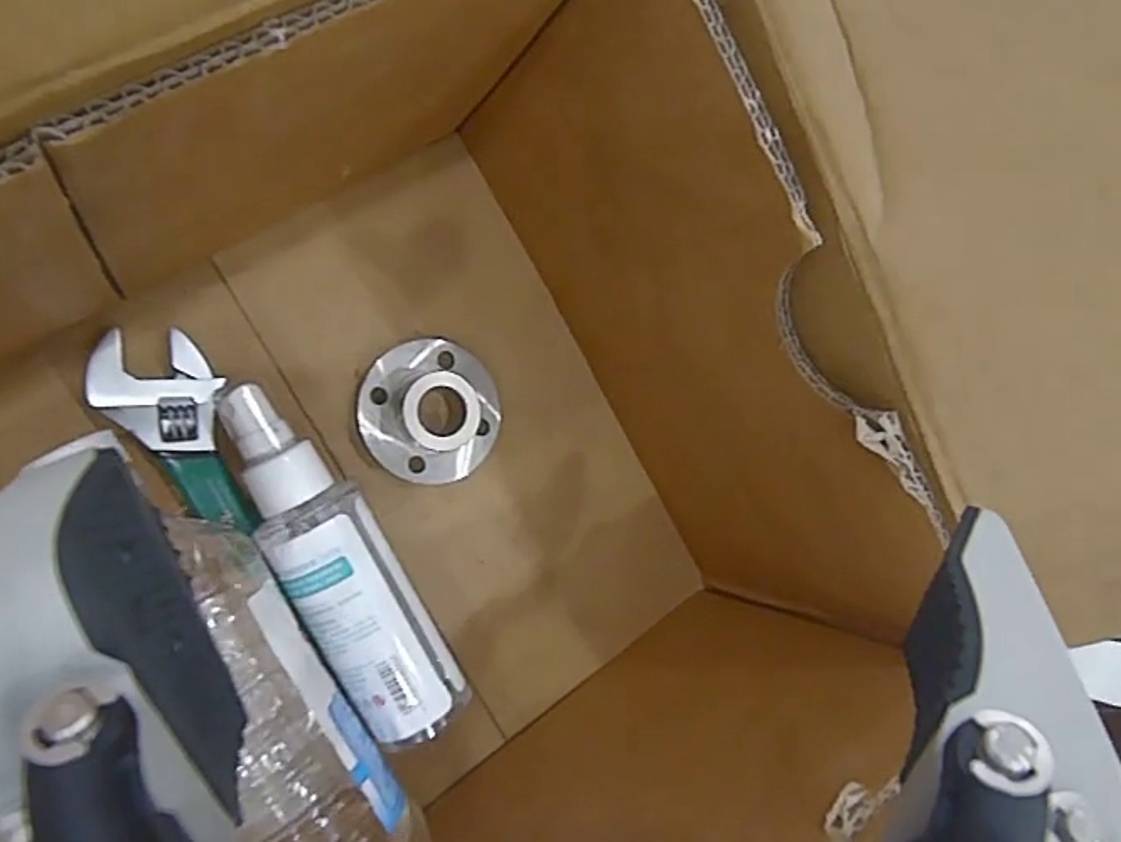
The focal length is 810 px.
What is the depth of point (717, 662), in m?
0.313
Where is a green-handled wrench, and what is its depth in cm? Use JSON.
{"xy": [155, 397], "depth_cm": 26.1}
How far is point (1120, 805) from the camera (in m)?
0.078
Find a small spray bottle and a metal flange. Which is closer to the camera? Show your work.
Small spray bottle: at (341, 593), depth ≈ 26.6 cm
Metal flange: at (425, 410), depth ≈ 30.1 cm
Depths: 26.6 < 30.1
Answer: small spray bottle
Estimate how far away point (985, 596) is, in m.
0.100
